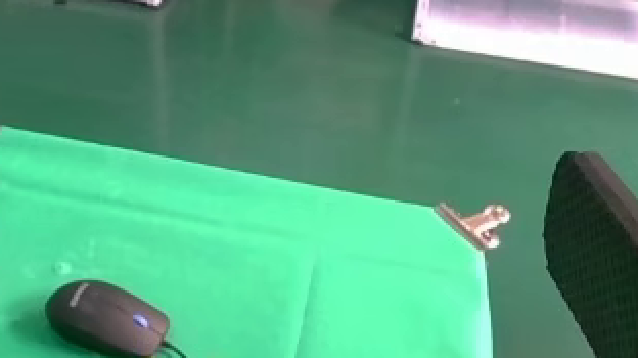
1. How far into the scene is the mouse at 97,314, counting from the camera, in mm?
711 millimetres
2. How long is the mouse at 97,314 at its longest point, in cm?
9.8 centimetres
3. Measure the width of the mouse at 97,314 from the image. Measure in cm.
5.1 centimetres
